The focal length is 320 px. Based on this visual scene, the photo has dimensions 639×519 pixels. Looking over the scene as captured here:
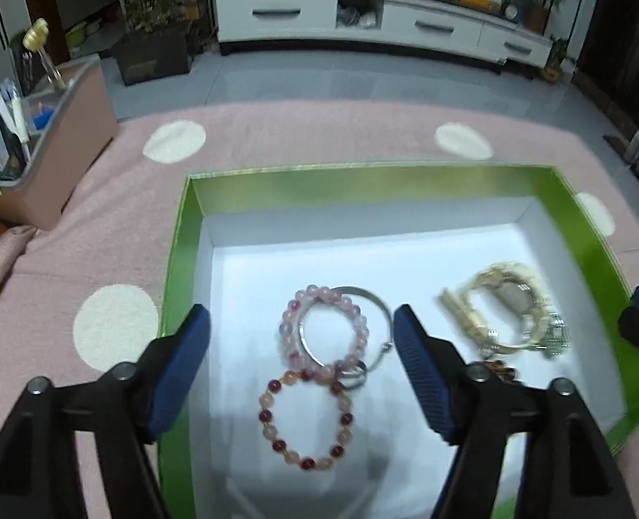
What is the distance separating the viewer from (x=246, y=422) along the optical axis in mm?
165

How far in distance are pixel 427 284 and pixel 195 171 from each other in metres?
0.23

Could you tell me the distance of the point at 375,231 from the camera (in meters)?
0.23

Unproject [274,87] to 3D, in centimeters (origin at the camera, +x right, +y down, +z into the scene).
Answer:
(-18.4, -72.1, 120.4)

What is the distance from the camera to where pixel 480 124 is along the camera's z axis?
35.1 cm

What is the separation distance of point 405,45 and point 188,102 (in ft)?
3.84

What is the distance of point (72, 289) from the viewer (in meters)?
0.20

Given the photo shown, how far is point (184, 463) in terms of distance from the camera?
0.11 metres

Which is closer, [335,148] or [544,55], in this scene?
[335,148]

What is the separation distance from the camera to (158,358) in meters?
0.08

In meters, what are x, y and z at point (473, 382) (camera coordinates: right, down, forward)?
(0.040, 0.033, 0.073)

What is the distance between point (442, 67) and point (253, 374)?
1.87 metres

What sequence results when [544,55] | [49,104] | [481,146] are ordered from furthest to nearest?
[544,55], [481,146], [49,104]

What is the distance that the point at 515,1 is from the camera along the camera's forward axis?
1.27 meters

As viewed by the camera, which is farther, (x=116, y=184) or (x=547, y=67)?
(x=547, y=67)

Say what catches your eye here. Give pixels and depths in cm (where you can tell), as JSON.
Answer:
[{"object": "cream watch", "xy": [504, 307], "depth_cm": 21.5}, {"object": "green box", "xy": [352, 176], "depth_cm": 18.7}, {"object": "red bead bracelet", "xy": [305, 421]}, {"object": "pale pink bead bracelet", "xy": [324, 328]}, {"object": "silver bangle", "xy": [376, 312]}, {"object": "pink bin", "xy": [60, 140], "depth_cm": 21.2}]

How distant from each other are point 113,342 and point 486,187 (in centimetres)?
29.0

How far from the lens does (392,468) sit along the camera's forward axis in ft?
0.51
